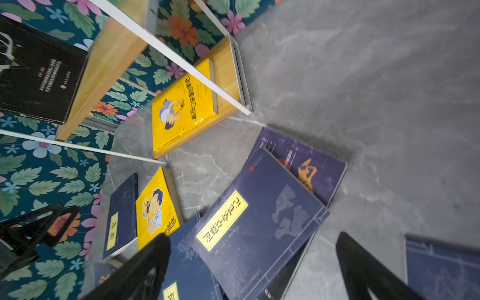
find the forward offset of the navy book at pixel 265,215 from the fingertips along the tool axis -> 11.8 cm
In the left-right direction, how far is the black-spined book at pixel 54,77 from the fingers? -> left by 33.3 cm
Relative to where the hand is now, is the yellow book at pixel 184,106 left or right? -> left
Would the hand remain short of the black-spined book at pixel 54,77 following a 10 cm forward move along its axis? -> yes
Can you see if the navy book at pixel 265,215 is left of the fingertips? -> no
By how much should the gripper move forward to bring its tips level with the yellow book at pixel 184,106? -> 32.7 cm
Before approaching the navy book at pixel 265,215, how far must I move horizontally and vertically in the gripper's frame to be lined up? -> right by 2.5 cm / down by 11.2 cm
